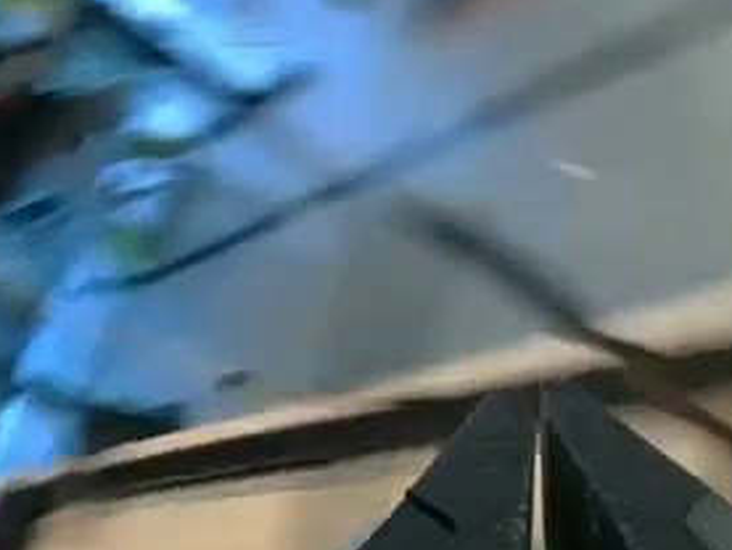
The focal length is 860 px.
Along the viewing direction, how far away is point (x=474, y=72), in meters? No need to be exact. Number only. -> 2.63
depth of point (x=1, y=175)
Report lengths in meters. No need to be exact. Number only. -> 3.15
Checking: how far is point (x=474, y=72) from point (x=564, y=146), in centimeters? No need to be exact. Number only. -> 61
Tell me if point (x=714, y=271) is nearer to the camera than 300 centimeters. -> Yes.
